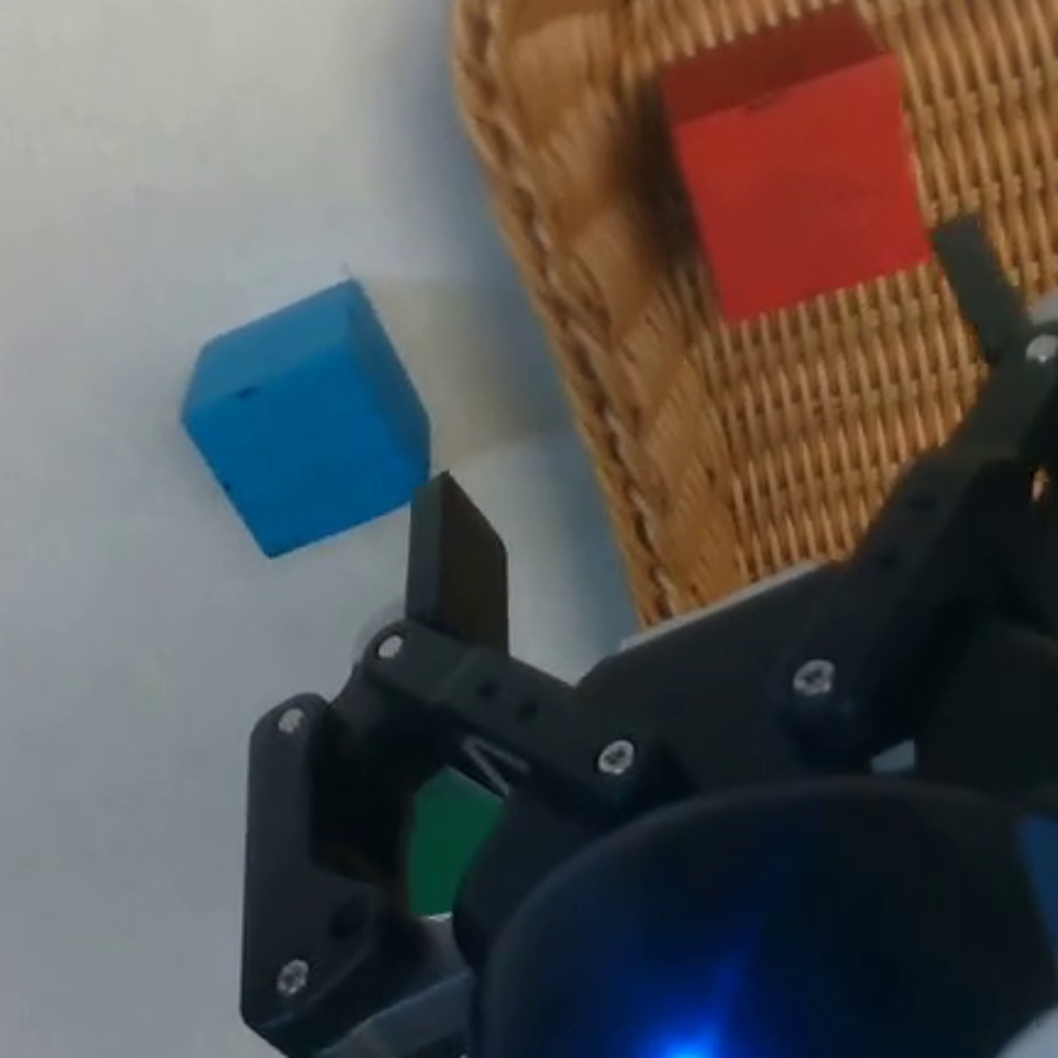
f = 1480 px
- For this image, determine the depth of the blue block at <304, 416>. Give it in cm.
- 38.7 centimetres
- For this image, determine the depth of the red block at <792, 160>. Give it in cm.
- 33.3 centimetres
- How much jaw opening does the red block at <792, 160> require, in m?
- 0.049 metres
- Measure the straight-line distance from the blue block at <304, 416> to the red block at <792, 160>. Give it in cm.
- 13.8 centimetres
